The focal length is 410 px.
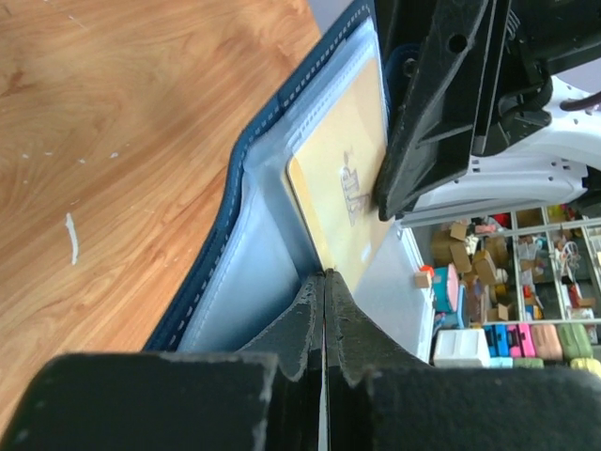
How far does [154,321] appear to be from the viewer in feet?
1.044

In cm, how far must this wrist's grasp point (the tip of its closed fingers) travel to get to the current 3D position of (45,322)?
19.7

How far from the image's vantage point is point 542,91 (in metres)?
0.289

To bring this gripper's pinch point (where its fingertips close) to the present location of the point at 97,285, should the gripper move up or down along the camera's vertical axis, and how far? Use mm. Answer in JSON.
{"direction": "down", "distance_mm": 22}

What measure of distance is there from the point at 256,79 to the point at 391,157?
37.3 cm

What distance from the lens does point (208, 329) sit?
0.095m

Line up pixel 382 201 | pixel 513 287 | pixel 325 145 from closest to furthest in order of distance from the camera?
pixel 325 145, pixel 382 201, pixel 513 287

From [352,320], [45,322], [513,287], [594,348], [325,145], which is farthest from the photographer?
[513,287]

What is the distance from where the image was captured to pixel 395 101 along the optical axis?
18.7cm

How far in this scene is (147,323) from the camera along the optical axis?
1.025 ft

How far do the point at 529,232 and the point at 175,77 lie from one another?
5378mm

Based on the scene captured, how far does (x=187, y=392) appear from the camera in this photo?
33 millimetres

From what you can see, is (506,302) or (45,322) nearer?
(45,322)

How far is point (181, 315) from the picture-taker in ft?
0.302

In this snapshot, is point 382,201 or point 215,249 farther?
point 382,201

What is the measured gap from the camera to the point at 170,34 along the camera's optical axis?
380 millimetres

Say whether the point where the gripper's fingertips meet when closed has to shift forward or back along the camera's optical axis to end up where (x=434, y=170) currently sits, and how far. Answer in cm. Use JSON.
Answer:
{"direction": "forward", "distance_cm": 5.2}

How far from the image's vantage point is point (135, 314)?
1.002 feet

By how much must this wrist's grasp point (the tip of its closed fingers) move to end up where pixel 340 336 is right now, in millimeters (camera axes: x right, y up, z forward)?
(-1, -5, -64)

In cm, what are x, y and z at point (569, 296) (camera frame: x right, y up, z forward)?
(285.4, -75.3, 408.2)

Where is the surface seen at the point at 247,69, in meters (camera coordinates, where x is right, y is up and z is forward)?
(-0.061, 0.181, 0.477)

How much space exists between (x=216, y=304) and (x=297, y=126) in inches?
1.92

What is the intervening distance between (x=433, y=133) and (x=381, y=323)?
0.569m

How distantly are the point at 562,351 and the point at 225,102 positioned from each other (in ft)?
14.247

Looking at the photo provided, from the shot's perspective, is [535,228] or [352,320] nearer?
[352,320]

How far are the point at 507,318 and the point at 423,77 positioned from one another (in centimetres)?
475.8

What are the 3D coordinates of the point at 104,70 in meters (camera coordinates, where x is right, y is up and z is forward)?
(-0.147, 0.116, 0.315)
